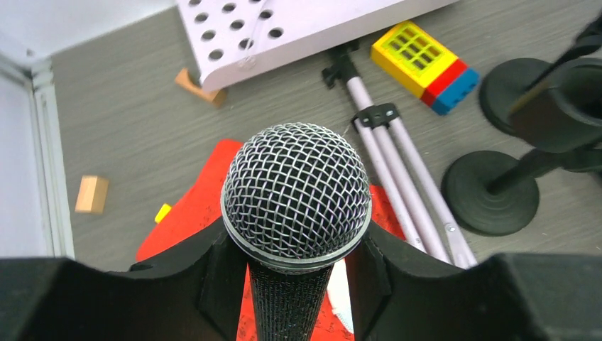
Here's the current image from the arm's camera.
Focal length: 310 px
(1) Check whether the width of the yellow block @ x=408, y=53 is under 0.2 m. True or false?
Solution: true
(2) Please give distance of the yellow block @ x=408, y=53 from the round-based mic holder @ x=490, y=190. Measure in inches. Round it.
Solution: 8 in
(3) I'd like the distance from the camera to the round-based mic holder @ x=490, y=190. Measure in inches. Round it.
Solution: 14 in
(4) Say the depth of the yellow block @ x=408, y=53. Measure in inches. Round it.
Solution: 16 in
